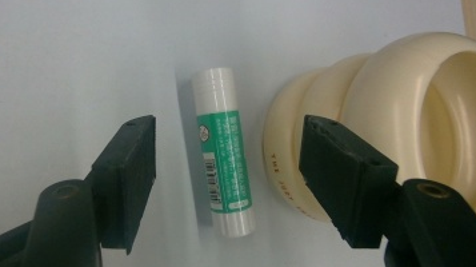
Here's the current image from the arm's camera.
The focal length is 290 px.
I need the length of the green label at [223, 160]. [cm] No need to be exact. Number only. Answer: 5
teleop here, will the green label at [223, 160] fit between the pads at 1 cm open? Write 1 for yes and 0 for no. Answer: 0
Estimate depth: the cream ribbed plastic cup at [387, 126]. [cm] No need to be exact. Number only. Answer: 11
